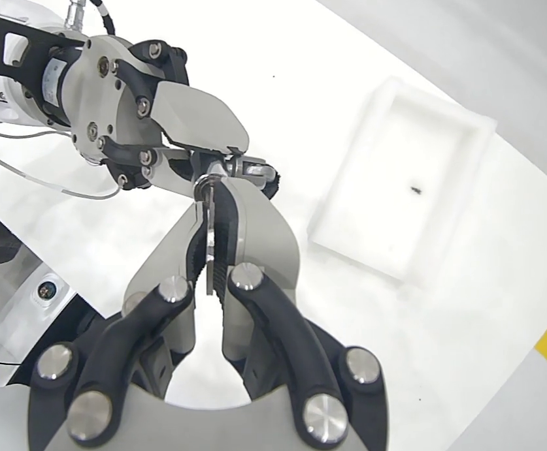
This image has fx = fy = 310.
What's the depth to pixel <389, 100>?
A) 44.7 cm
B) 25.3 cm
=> A
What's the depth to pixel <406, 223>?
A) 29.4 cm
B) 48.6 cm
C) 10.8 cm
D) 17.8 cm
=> B
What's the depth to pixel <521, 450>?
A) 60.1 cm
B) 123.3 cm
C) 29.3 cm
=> B
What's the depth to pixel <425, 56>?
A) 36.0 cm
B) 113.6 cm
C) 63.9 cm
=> B
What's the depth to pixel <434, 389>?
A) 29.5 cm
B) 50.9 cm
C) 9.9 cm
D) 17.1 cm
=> B
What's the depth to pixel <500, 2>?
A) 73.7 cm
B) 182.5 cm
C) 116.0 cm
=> C
